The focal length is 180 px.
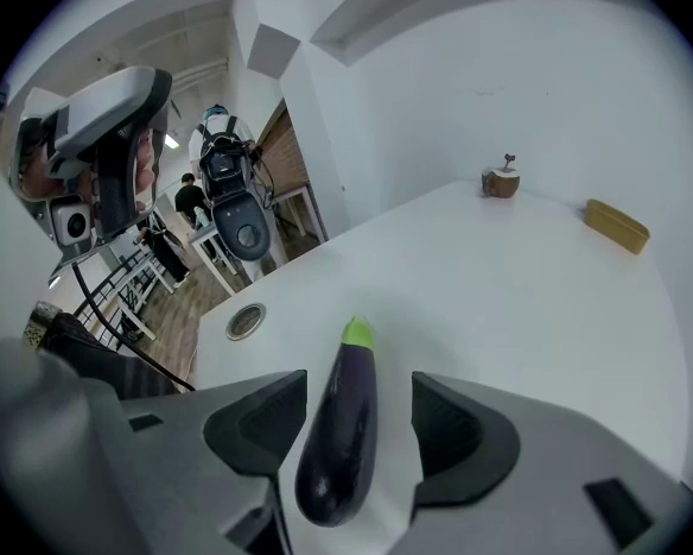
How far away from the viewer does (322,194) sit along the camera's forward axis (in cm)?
115.7

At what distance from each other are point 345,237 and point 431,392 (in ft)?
1.09

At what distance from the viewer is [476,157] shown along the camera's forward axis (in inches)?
17.52

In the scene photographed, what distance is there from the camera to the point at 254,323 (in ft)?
0.76

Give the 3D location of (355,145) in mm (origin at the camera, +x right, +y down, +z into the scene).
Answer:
(40, -692, 821)

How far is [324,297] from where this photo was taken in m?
0.24

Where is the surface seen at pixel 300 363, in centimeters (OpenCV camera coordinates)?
(-4.8, 8.8, 17.1)

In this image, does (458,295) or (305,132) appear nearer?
(458,295)

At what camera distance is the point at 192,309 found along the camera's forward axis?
211.8 cm

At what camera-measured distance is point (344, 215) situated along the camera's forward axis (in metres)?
1.05

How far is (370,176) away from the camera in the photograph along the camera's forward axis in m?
0.94

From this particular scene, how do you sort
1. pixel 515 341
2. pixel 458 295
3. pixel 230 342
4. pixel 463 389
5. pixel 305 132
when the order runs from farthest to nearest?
pixel 305 132 → pixel 230 342 → pixel 458 295 → pixel 515 341 → pixel 463 389

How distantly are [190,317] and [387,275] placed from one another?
9.290ft

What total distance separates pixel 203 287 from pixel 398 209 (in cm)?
330.4

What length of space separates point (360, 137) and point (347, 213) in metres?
0.42

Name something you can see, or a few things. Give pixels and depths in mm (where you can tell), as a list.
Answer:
- eggplant (337, 429)
- table (507, 290): 168 mm

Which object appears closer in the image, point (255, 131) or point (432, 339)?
point (432, 339)

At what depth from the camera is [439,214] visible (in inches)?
13.97
